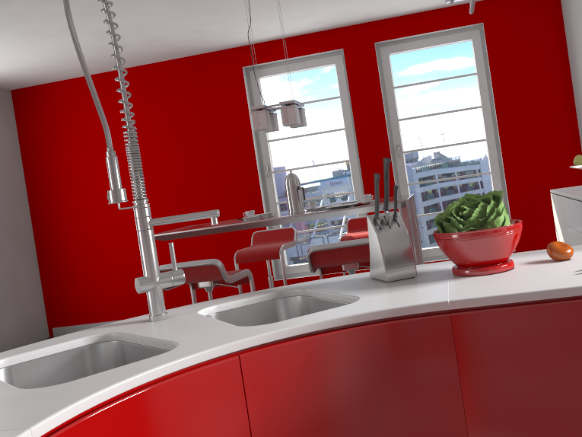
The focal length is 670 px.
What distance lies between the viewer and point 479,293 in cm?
145

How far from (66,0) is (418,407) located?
3.89 feet

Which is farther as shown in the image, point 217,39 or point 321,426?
point 217,39

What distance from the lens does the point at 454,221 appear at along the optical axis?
1.72 metres

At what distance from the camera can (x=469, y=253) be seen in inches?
64.9

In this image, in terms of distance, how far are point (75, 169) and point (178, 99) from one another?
4.33 feet

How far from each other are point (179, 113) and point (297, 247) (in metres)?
1.76

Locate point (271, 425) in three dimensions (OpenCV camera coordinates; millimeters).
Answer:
(-39, 420, 1385)

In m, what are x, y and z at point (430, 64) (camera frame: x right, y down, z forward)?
(1.31, -1.45, 6.24)

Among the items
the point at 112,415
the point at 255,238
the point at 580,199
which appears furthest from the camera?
the point at 255,238

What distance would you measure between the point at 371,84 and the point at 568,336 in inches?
201

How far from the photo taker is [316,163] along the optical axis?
21.6 feet

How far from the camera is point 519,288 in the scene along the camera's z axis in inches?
56.5

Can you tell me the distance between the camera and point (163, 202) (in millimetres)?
6834

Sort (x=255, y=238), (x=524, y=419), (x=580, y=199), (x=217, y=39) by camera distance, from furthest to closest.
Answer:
(x=217, y=39)
(x=255, y=238)
(x=580, y=199)
(x=524, y=419)

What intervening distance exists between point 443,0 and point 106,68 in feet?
10.9

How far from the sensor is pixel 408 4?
5.76 metres

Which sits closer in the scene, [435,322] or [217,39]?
[435,322]

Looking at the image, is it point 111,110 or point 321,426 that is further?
point 111,110

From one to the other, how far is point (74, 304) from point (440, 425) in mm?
6271

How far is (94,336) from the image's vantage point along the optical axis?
1685 mm

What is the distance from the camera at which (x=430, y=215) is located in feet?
20.8

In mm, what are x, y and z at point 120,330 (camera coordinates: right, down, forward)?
(-417, 275, 1690)
